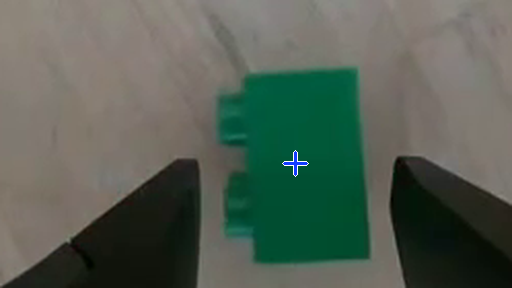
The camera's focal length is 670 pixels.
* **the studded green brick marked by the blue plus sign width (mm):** 23
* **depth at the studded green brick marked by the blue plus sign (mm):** 121
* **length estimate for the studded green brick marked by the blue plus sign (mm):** 35
